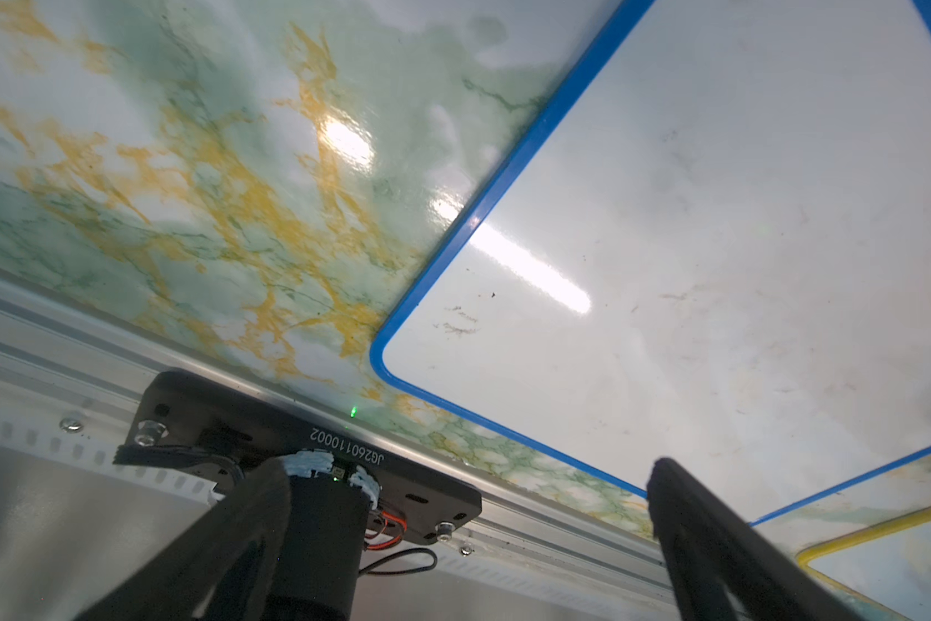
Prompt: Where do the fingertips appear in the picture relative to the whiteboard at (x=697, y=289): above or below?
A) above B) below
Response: B) below

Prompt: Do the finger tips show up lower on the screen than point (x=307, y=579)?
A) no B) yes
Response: A) no

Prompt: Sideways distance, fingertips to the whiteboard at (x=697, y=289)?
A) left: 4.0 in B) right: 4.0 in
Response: B) right: 4.0 in

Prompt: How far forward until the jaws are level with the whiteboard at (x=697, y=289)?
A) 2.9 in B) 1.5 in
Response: A) 2.9 in

